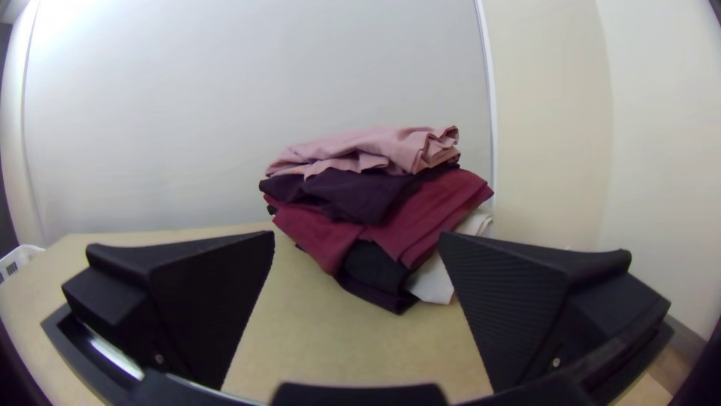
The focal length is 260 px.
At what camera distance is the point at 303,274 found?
0.338m

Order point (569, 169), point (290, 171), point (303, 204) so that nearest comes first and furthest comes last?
point (303, 204) → point (290, 171) → point (569, 169)

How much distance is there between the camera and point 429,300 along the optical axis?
247 millimetres

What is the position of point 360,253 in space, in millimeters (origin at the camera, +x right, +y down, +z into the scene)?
(-1, 91, 279)

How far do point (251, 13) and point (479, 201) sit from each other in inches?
24.92

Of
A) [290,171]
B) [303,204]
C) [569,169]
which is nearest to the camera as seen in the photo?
[303,204]

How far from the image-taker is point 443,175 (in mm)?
295

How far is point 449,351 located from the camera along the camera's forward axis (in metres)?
0.183

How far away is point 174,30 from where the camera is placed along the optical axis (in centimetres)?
46.7

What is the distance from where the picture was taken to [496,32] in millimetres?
580

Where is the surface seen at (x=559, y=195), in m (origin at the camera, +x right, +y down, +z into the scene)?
(0.487, 0.055, 0.493)

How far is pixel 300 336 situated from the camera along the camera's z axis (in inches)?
8.74

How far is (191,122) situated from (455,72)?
2.304 ft

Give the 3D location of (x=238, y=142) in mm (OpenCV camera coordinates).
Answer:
(-294, -72, 567)

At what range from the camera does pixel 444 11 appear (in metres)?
0.595

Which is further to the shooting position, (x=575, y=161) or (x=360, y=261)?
(x=575, y=161)

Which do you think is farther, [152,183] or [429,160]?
[152,183]

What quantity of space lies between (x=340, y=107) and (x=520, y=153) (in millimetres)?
497

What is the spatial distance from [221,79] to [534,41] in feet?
2.531

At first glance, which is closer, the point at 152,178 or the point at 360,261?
the point at 360,261

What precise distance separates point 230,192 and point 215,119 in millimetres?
183

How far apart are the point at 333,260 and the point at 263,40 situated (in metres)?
0.522

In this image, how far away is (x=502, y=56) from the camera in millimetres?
587
